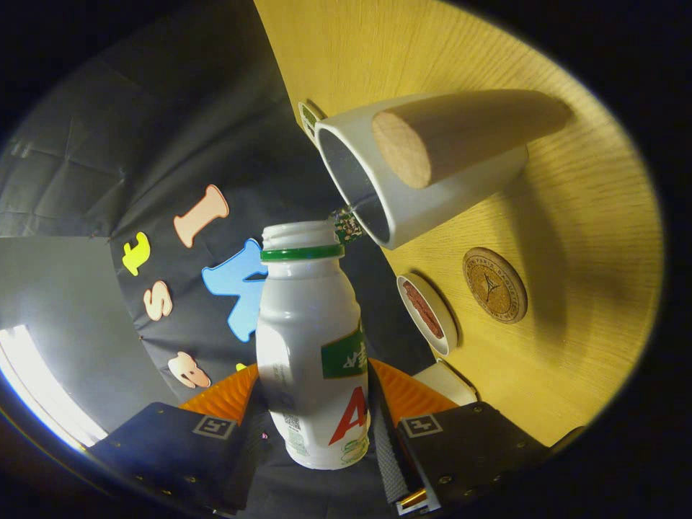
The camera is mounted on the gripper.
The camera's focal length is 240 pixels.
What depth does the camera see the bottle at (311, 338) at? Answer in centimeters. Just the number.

8.9

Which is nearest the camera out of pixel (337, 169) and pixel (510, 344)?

pixel (337, 169)

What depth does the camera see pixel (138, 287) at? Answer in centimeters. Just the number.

84.9

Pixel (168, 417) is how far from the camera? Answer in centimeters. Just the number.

4.8

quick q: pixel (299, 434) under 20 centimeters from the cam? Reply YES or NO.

YES

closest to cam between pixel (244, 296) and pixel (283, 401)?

pixel (283, 401)

